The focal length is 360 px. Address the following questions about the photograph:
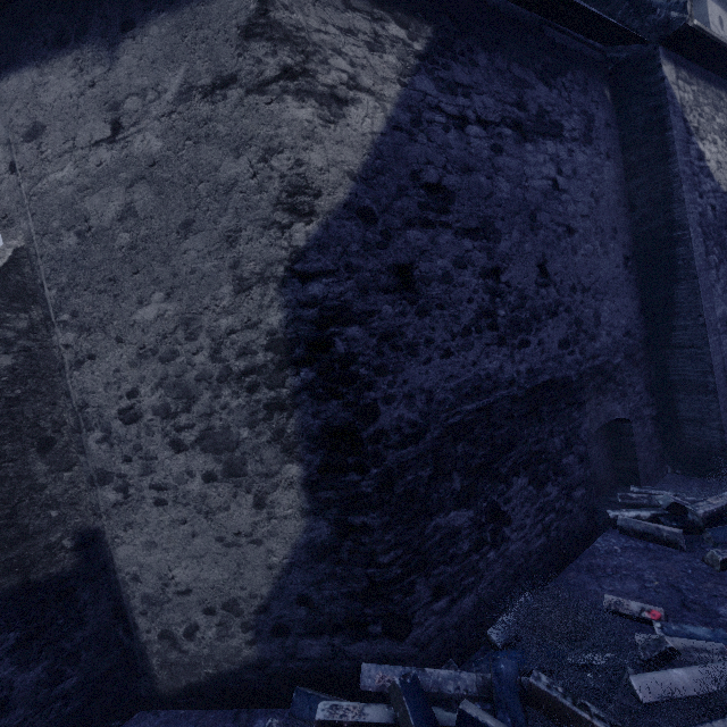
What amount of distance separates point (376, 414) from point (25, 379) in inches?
137

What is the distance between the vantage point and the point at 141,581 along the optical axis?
12.4 feet

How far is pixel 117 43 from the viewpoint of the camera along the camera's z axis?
335 cm

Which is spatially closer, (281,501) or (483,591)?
(281,501)

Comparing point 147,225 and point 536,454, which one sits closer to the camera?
point 147,225

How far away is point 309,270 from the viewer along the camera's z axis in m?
3.19

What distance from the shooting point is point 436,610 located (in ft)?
11.6

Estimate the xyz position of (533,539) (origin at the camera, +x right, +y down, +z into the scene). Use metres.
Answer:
(2.04, 2.11, 4.36)

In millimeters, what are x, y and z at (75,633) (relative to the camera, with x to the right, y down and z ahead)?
(-2862, 2682, 3613)

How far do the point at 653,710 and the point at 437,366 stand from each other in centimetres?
305

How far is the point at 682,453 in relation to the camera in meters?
6.29

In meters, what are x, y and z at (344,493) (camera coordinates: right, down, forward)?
(-0.17, 1.18, 3.30)

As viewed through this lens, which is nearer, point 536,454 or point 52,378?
point 52,378

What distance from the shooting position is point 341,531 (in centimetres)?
333

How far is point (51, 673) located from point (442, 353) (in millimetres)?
4868

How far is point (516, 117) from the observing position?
4684mm

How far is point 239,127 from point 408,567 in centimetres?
426

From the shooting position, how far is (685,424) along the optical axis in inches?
243

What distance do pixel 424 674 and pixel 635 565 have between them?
3146 mm

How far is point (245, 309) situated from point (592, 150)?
5.84m

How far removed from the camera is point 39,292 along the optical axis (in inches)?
146
